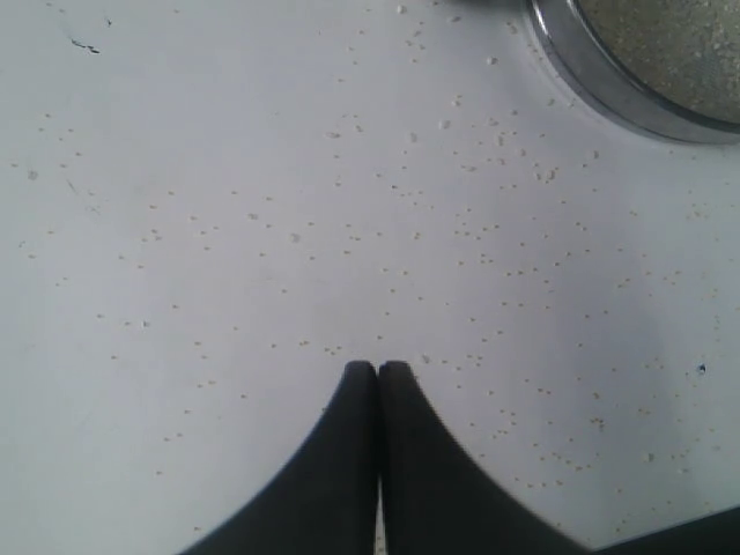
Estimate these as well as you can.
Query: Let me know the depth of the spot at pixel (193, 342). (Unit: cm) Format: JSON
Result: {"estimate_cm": 27.8}
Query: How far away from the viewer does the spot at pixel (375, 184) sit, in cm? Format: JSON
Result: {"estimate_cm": 29.8}
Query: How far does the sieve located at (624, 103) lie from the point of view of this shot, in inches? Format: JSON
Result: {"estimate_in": 12.2}
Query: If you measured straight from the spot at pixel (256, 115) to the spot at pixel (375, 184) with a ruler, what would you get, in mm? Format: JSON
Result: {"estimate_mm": 71}
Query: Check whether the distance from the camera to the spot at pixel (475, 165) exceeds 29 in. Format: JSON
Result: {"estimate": false}
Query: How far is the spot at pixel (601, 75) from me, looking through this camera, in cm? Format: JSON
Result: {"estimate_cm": 30.6}
